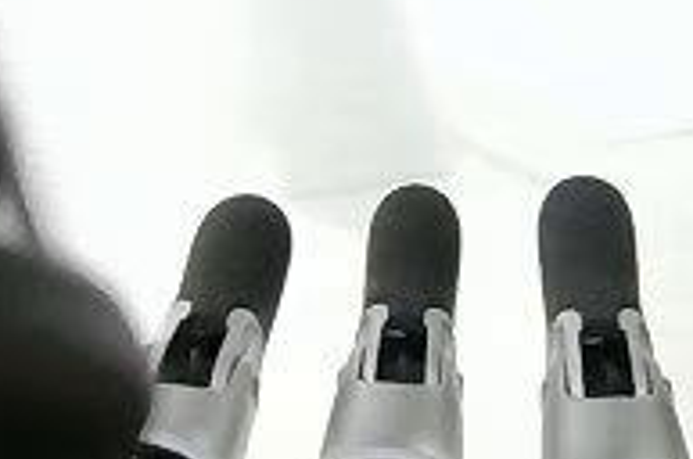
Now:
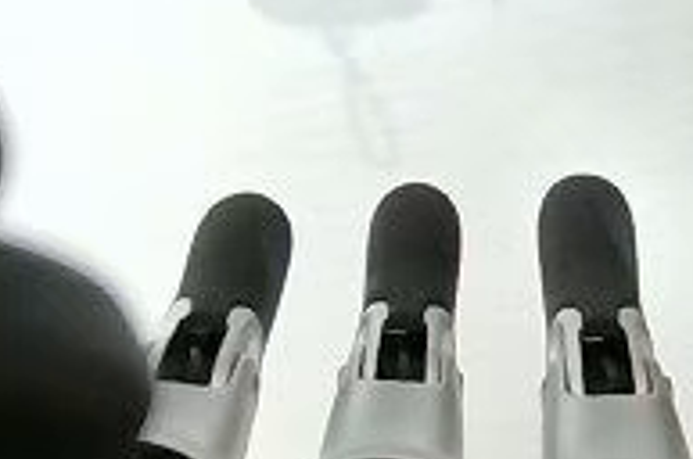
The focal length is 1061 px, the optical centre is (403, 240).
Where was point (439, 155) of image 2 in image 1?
out of view
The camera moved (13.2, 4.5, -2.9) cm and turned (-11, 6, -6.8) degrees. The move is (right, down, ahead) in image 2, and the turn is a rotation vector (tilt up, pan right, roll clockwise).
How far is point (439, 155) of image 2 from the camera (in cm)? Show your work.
In image 1: out of view, so can't triangulate
Depth ≈ 65.6 cm
